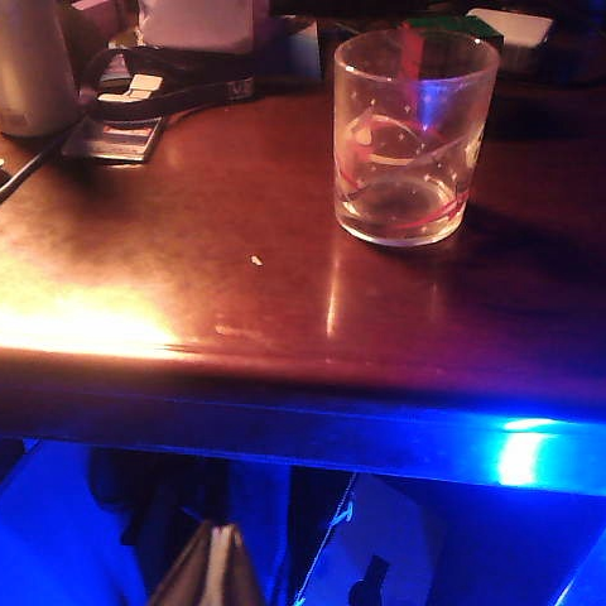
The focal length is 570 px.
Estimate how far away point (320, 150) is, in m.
0.41
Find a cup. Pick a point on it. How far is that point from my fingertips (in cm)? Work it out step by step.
Where the fingertips would meet: pixel (219, 534), depth ≈ 9.5 cm
Cup: pixel (412, 87), depth ≈ 25.8 cm
Forward = object depth − fingertip depth = 25.8 − 9.5 = 16.3 cm
Right of the fingertips ≈ 7.0 cm
Down from the fingertips ≈ -13.5 cm
Straight-line distance = √(forward² + right² + down²) = √(16.3² + 7.0² + (-13.5)²) = 22.3 cm
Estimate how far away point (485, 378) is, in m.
0.24
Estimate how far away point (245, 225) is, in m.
0.34
